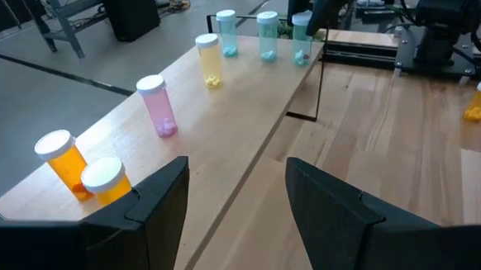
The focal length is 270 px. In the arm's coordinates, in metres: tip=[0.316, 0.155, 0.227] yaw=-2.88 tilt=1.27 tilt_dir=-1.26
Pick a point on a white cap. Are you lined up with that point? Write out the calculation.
White cap: pixel (55, 143)
Going straight down, the gripper lands: below the image
Gap right in the image ≈ -0.138 m
Gap up in the image ≈ 0.072 m
Image right, in the arm's axes = (cos(yaw), sin(yaw)) = (cos(-2.88), sin(-2.88)) = (-0.966, -0.259)
Image up, in the arm's axes = (-sin(yaw), cos(yaw)) = (0.259, -0.966)
Move = gap right × image right + gap up × image up = -0.138 × (-0.966, -0.259) + 0.072 × (0.259, -0.966) = (0.152, -0.034) m
New position = tip + move = (0.316, 0.155) + (0.152, -0.034) = (0.468, 0.121) m
Length of the move = √(0.152² + (-0.034)²) = 0.156 m
Lined up (within 0.02 m)? 0.156 ≥ 0.02, so no
